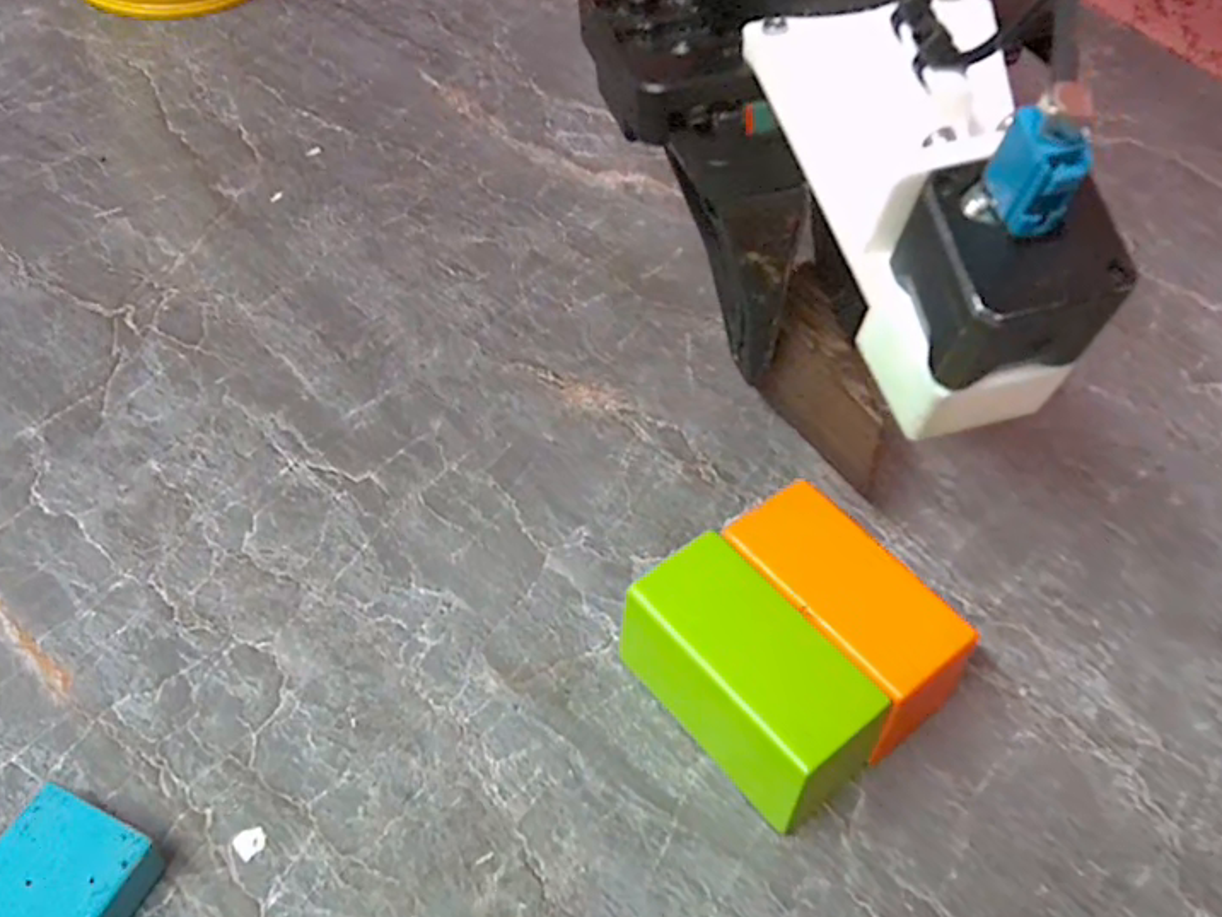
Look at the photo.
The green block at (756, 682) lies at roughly 26.4cm from the camera.
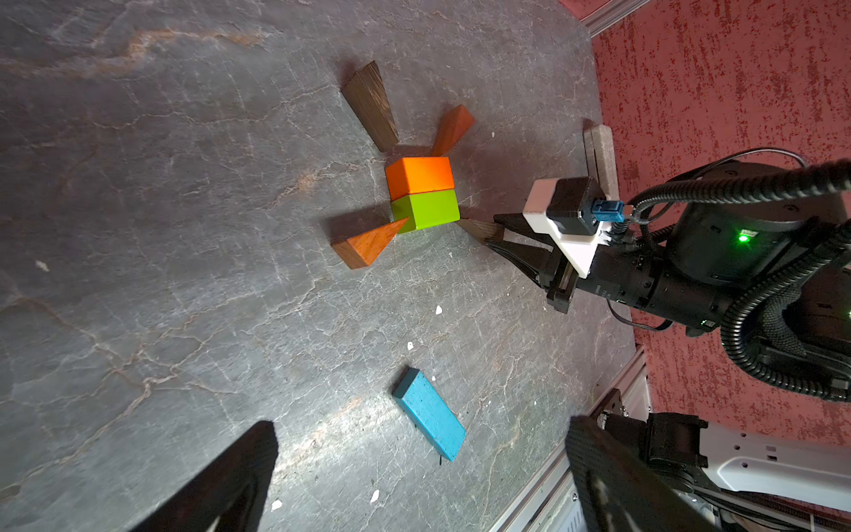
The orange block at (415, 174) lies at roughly 26.7cm from the camera.
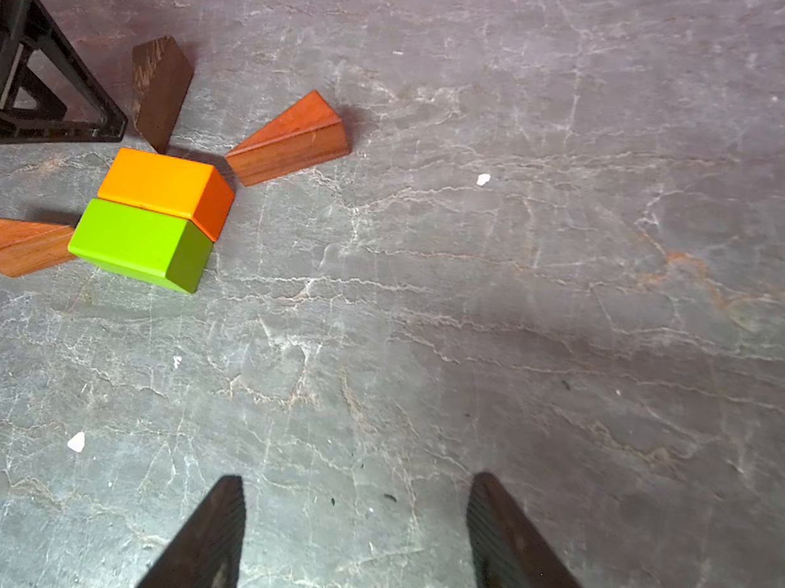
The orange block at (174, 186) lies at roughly 22.4cm from the camera.
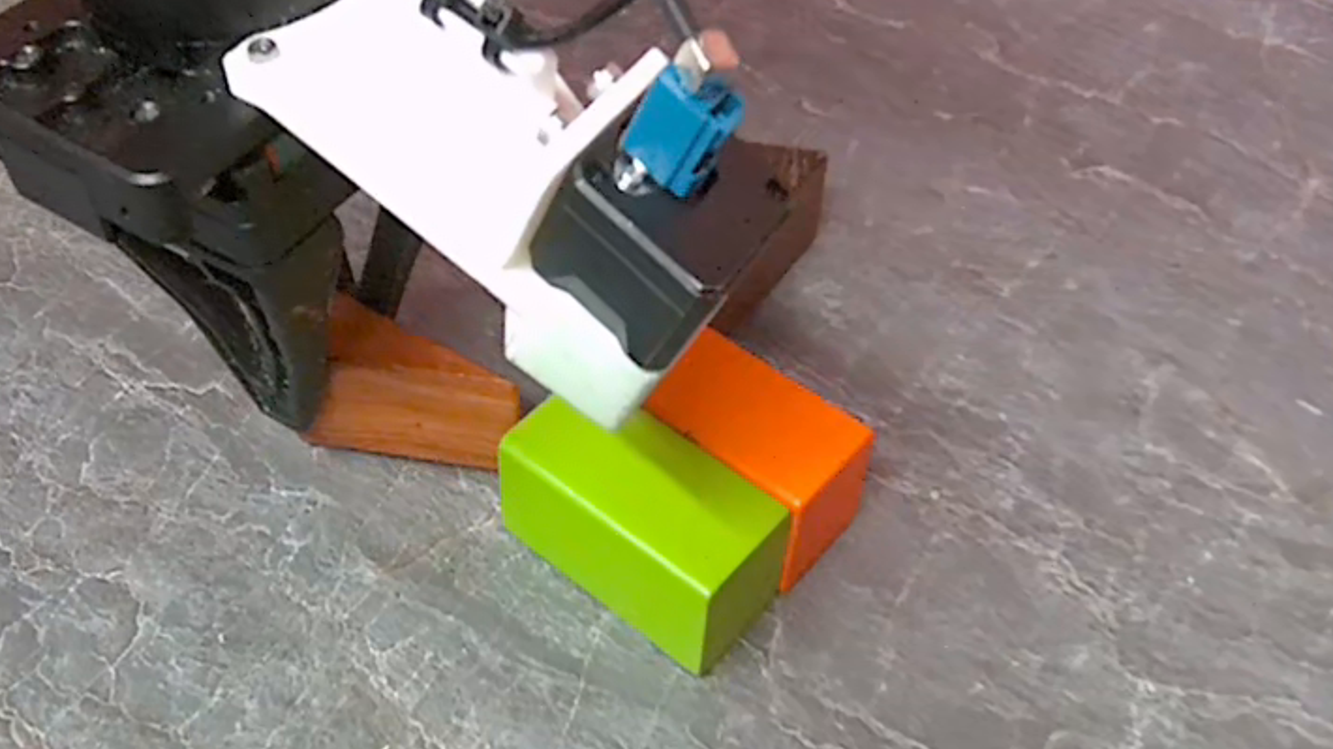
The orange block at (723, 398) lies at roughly 29.2cm from the camera.
